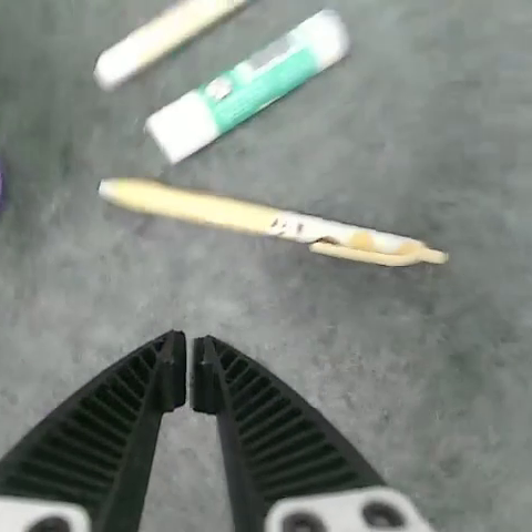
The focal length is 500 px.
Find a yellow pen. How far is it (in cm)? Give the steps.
Location: (261, 220)
Edges: (99, 186), (444, 263)
Size in pixels = sqrt((444 - 99)^2 + (263 - 186)^2) = 353 px
Real size ≈ 15.8 cm
Depth = focal length * real size / size in pixels = 500 * 15.8 / 353 = 22.4 cm
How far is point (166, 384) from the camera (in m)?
0.119
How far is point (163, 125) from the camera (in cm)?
20.0
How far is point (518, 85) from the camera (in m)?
0.236
